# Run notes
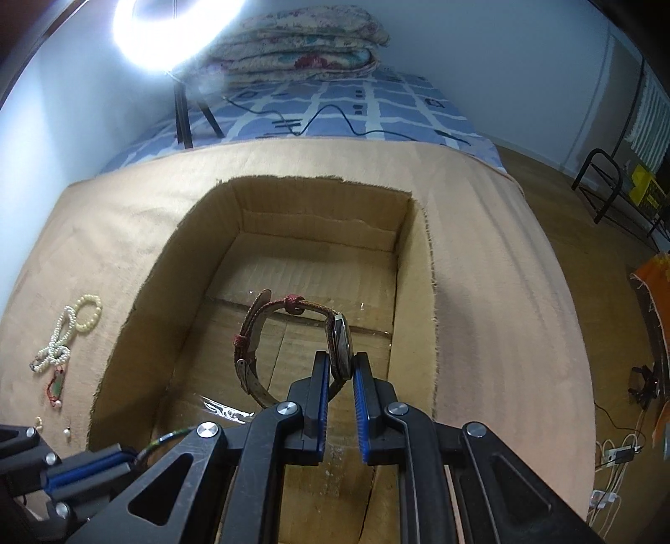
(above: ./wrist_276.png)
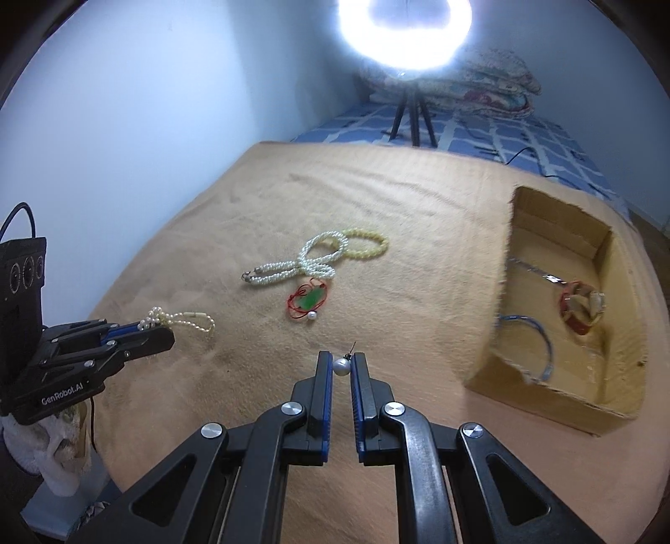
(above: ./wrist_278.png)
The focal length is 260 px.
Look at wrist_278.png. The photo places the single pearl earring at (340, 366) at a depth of 12cm.
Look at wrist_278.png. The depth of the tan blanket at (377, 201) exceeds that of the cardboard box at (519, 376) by 24cm.
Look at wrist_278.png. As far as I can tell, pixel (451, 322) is 22cm from the camera.
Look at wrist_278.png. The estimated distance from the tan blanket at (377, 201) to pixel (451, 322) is 22cm.
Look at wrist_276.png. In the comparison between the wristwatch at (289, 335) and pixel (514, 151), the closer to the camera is the wristwatch at (289, 335).
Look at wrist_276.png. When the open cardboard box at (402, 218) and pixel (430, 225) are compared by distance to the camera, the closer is the open cardboard box at (402, 218).
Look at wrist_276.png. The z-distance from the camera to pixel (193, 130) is 44cm.
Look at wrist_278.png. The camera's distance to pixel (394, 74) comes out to 43cm.
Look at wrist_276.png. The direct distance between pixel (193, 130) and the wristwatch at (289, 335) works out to 56cm.
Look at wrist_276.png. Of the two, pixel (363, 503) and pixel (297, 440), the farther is pixel (363, 503).
